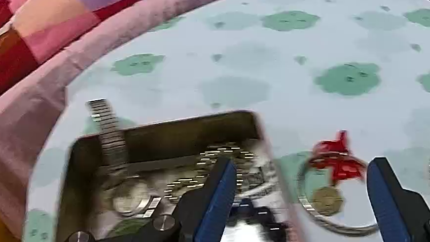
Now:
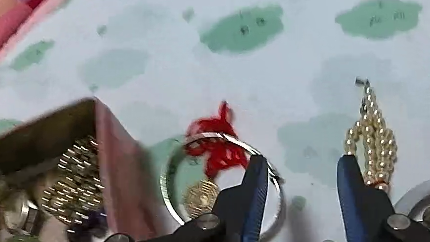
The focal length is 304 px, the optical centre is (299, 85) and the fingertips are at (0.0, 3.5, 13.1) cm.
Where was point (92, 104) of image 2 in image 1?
[251, 117]
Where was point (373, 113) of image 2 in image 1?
out of view
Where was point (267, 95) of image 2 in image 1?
[373, 129]
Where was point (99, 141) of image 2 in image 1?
[267, 145]
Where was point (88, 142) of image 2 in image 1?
[228, 148]
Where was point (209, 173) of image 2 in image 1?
[333, 181]
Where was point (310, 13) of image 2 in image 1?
[398, 72]
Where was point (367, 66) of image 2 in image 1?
out of view
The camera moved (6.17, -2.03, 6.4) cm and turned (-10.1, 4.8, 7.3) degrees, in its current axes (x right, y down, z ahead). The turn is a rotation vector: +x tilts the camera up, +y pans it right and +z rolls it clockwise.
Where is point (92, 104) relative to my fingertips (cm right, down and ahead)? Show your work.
Same point in image 1: (251, 117)
Lens distortion: too large to triangulate
Depth: about 14.1 cm
Right of the camera: about -11.6 cm
Down from the camera: about 1.1 cm
From the fingertips = (right, down, depth) - fingertips = (-11.6, 1.1, 14.1) - (0.0, 3.5, 13.1) = (-11.6, -2.4, 1.0) cm
Between the fingers? no
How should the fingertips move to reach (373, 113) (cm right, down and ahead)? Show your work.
Same point in image 1: out of view, so can't triangulate
Depth: about 17.2 cm
Right of the camera = (x - centre x) * depth / focal length = (373 - 299) * 17.2 / 304 = 4.2 cm
Down from the camera = (y - centre y) * depth / focal length = (113 - 85) * 17.2 / 304 = 1.6 cm
From the fingertips = (right, down, depth) - fingertips = (4.2, 1.6, 17.2) - (0.0, 3.5, 13.1) = (4.2, -1.9, 4.1) cm
Between the fingers? no
